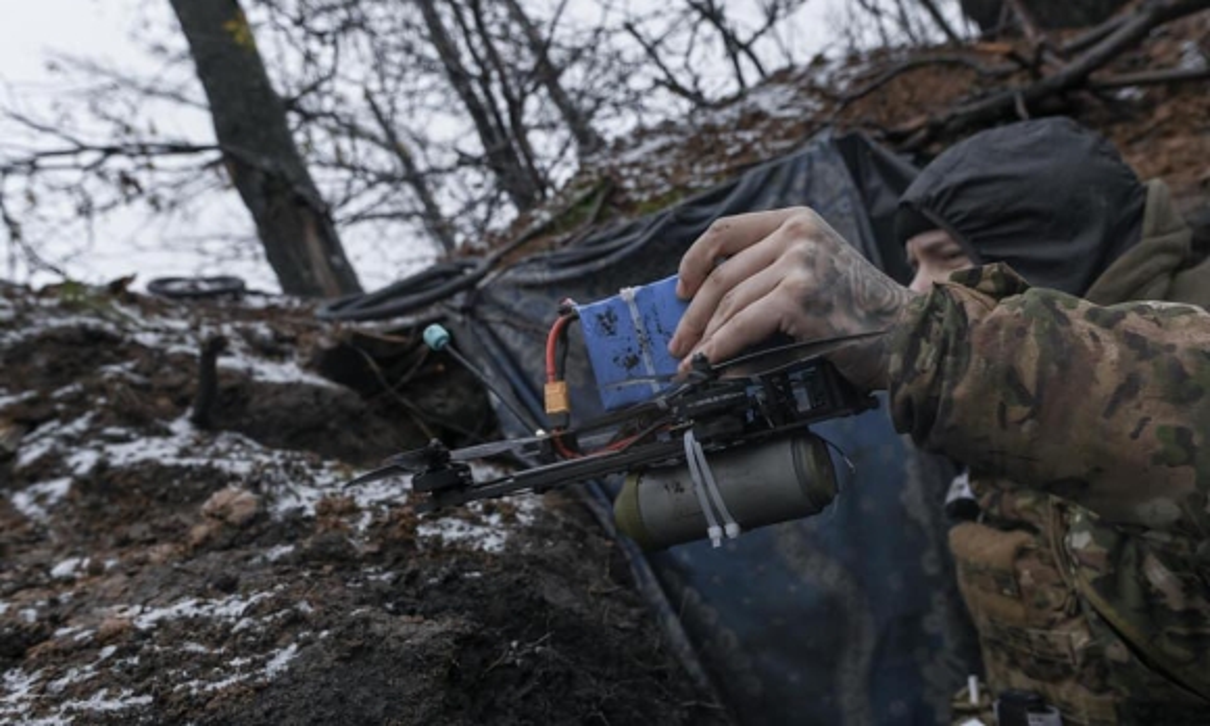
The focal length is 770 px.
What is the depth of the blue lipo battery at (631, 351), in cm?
129.7
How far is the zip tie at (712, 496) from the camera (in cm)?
116.3
